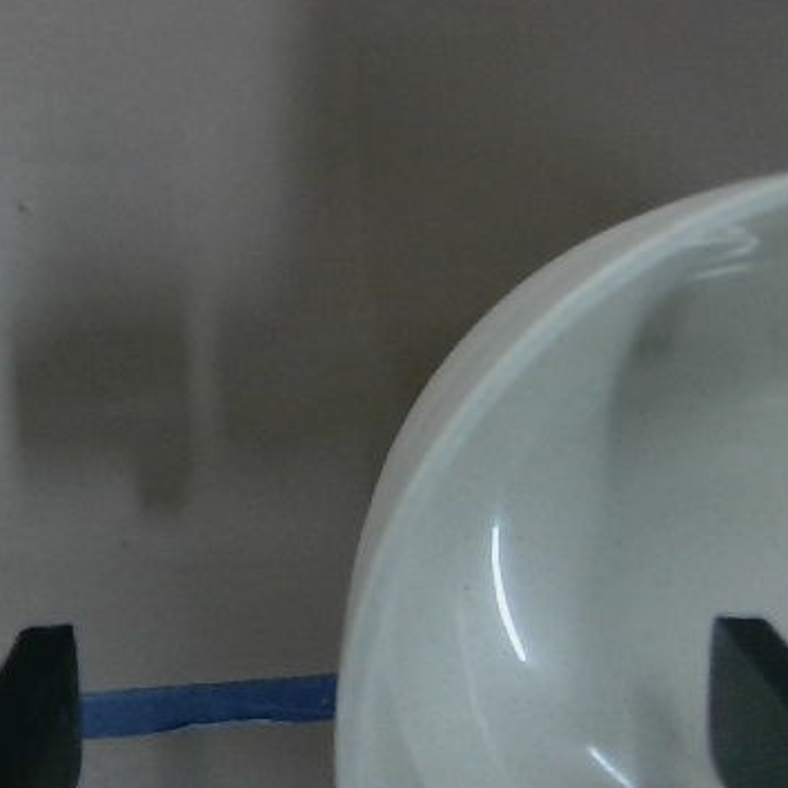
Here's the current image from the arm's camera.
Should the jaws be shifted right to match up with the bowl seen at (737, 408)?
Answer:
yes
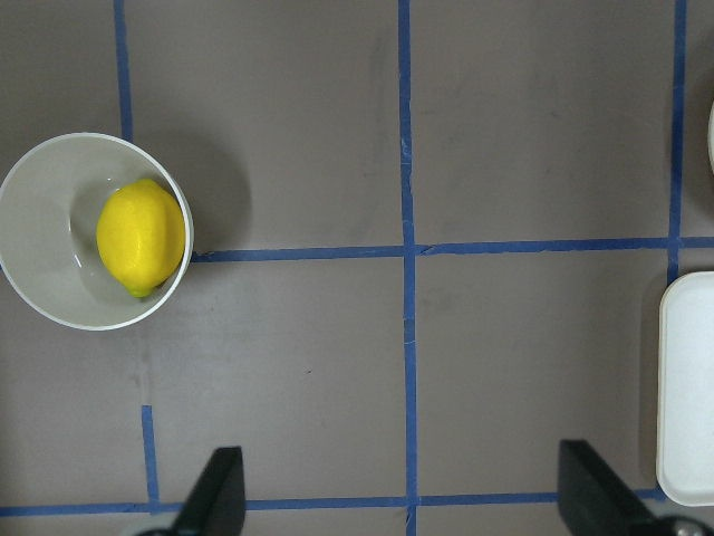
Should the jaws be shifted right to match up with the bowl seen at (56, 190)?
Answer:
no
